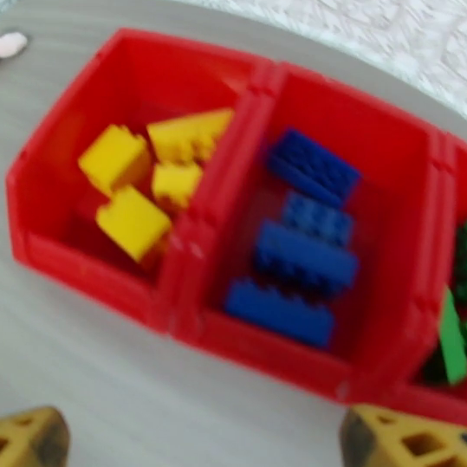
- In normalised coordinates running from -1 at the right edge to +1 at the left edge, is the yellow brick at pixel [116, 161]'s horizontal coordinate positive or negative? Return JSON.
- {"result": "positive"}
- Imagine a barrier running down the left edge of the frame. Which would be nearer to it sideways, the blue brick at pixel [265, 308] or the yellow brick at pixel [116, 161]? Return JSON.
- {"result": "the yellow brick"}
